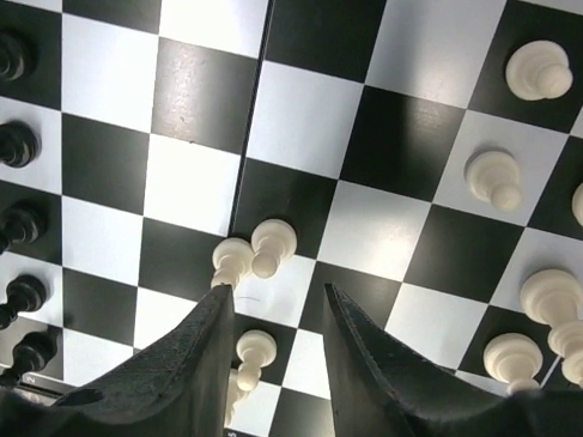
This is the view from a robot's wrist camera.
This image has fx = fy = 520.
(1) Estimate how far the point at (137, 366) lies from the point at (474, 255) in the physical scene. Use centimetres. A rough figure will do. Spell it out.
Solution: Thirteen centimetres
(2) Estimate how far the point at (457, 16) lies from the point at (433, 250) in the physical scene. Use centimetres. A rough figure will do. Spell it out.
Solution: Seven centimetres
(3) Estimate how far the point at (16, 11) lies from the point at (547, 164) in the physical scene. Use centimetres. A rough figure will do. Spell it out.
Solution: Seventeen centimetres
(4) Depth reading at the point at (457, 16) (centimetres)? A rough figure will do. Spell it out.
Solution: Fifteen centimetres
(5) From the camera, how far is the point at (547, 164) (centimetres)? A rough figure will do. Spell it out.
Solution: Sixteen centimetres
